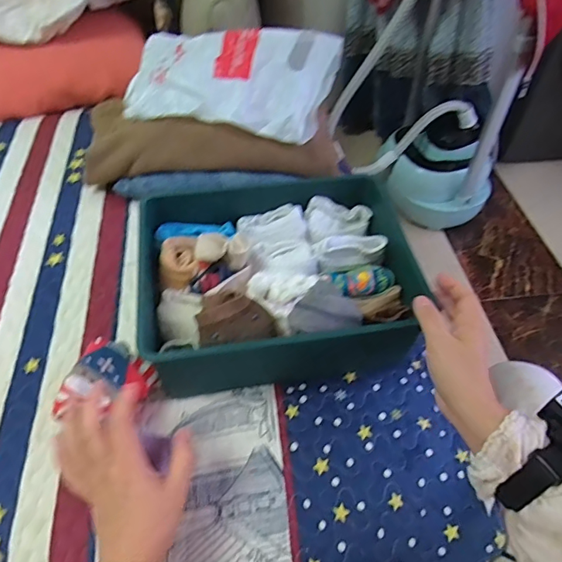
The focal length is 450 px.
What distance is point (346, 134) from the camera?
5.577 ft

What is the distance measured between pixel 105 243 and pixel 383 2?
95.8 cm

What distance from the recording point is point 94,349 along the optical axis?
477 mm

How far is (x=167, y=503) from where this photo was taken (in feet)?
1.250

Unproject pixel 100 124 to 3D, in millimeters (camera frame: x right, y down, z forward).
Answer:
(-321, -277, 806)

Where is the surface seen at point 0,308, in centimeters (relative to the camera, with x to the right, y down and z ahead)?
(-36.3, 3.5, 58.7)

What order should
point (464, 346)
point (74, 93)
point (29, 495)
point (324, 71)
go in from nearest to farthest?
point (464, 346) → point (29, 495) → point (324, 71) → point (74, 93)

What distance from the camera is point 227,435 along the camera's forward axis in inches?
19.20

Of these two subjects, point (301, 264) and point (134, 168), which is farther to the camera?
point (134, 168)

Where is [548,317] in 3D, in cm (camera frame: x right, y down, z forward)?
(67.8, 9.3, 114.9)

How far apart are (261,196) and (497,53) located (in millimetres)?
884

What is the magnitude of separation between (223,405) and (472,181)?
99.8 cm

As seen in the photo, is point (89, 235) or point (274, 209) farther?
point (89, 235)

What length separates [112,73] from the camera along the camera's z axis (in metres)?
0.922

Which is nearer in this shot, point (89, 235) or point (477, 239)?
point (89, 235)

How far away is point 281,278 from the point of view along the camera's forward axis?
531 mm

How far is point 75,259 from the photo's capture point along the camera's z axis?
63.8 centimetres

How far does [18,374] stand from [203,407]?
22.3 centimetres

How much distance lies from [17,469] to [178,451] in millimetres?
195

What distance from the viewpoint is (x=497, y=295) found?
1.178 meters

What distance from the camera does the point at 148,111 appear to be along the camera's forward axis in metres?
0.667

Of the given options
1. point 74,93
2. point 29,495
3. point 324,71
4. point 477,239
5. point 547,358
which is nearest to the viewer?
point 29,495

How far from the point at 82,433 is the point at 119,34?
857 millimetres
